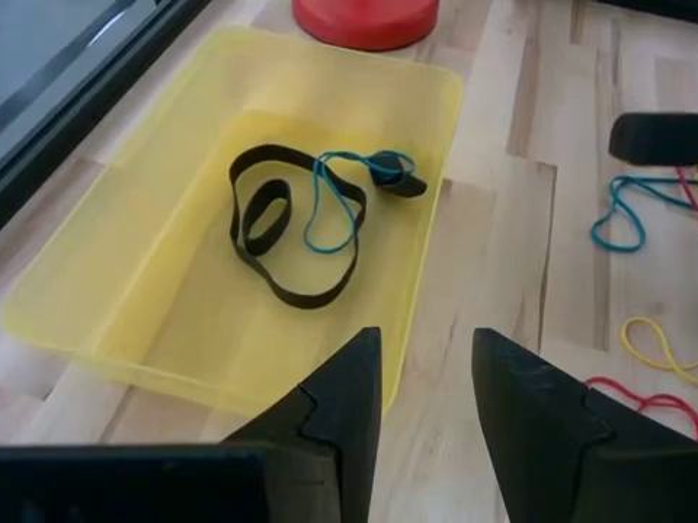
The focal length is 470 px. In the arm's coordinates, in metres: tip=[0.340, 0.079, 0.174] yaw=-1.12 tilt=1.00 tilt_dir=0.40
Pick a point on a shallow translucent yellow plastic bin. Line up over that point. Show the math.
Shallow translucent yellow plastic bin: pixel (138, 297)
Where the gripper would land: (382, 499)
Gap right in the picture ≈ -0.152 m
Gap up in the picture ≈ 0.110 m
Picture right, in the arm's axes = (cos(yaw), sin(yaw)) = (cos(-1.12), sin(-1.12)) = (0.436, -0.900)
Picture up, in the arm's axes = (-sin(yaw), cos(yaw)) = (0.900, 0.436)
Move = gap right · picture right + gap up · picture up = -0.152 · (0.436, -0.900) + 0.110 · (0.900, 0.436) = (0.033, 0.185) m
Goal = tip + move = (0.340, 0.079) + (0.033, 0.185) = (0.373, 0.264) m
Length of the move = √(0.033² + 0.185²) = 0.188 m
Lined up before moving (within 0.02 m)? 0.188 ≥ 0.02, so no
